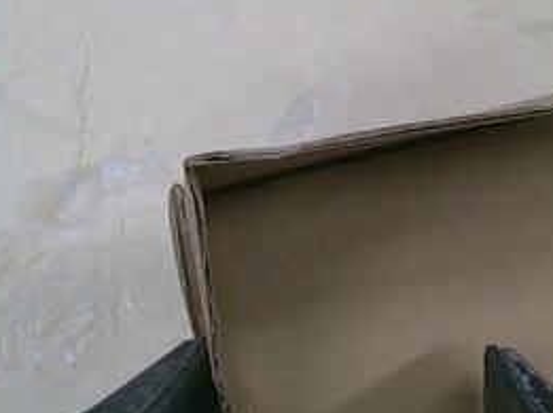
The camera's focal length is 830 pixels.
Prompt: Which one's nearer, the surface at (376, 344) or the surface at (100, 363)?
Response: Pretty sure it's the surface at (376, 344).

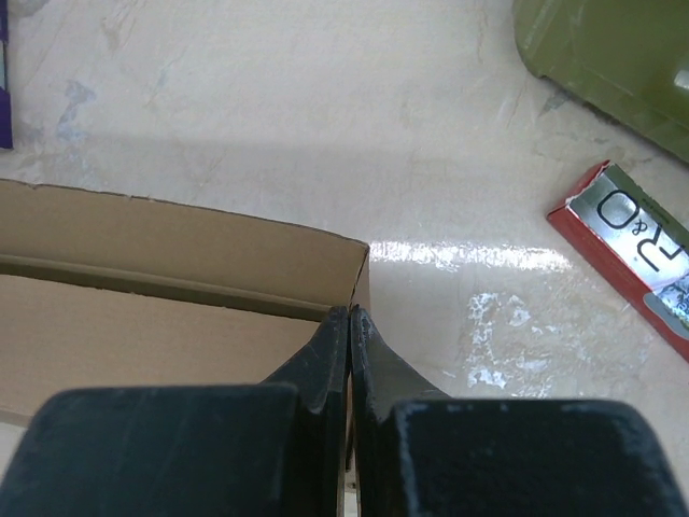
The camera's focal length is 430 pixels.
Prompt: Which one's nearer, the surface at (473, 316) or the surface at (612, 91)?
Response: Pretty sure it's the surface at (612, 91).

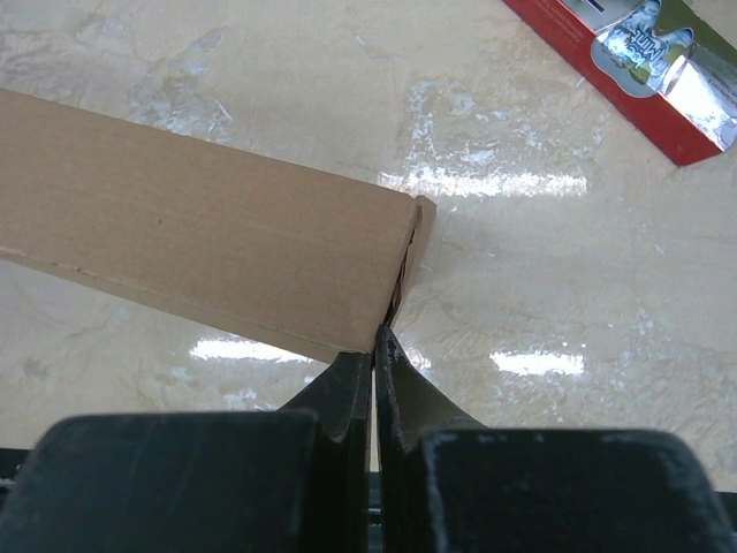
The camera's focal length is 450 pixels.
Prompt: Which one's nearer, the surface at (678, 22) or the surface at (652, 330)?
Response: Pretty sure it's the surface at (678, 22).

